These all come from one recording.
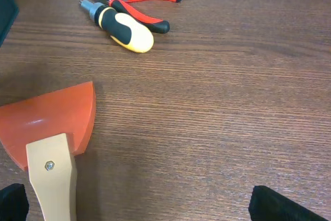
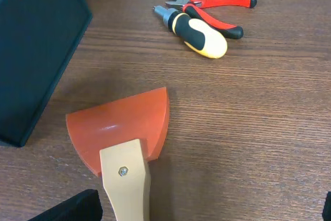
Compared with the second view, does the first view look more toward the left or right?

right

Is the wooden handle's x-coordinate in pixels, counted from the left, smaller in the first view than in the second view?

yes

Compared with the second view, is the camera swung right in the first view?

yes

